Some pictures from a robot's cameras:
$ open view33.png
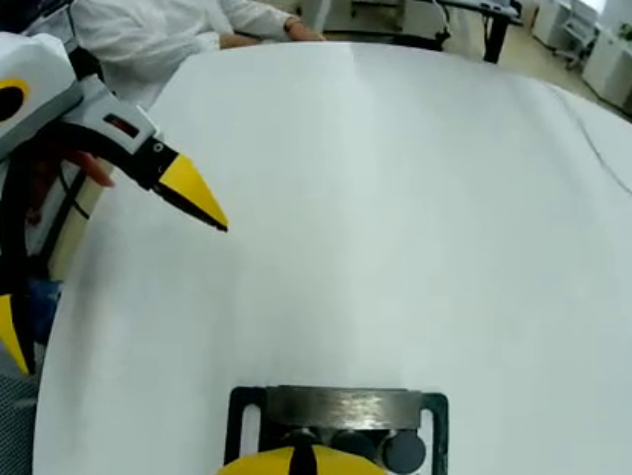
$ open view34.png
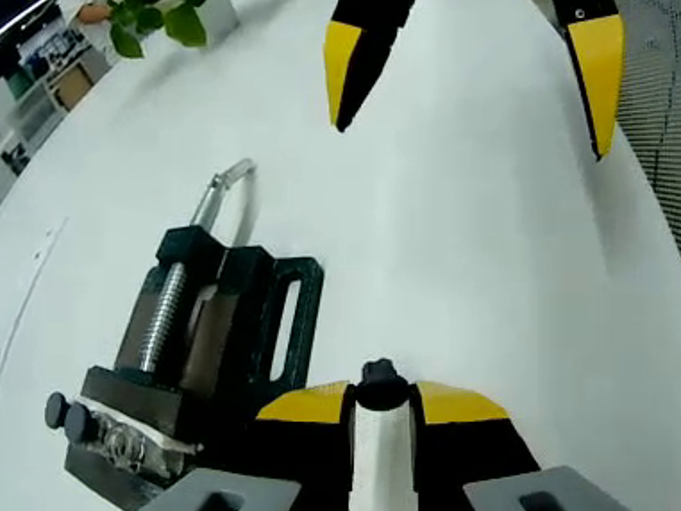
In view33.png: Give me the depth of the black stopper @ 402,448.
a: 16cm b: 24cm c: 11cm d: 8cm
c: 11cm
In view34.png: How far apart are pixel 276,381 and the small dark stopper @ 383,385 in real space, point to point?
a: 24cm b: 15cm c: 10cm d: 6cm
d: 6cm
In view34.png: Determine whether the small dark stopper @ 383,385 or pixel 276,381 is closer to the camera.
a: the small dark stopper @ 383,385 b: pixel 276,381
a: the small dark stopper @ 383,385
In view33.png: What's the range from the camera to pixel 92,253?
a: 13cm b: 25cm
b: 25cm
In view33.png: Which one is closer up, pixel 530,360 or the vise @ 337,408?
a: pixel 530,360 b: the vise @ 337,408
b: the vise @ 337,408
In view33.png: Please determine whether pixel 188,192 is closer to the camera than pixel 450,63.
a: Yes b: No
a: Yes
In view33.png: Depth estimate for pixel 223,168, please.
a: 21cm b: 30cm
b: 30cm
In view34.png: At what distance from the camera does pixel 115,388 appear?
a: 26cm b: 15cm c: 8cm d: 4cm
b: 15cm
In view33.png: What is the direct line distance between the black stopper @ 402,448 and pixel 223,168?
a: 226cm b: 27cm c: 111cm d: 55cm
b: 27cm
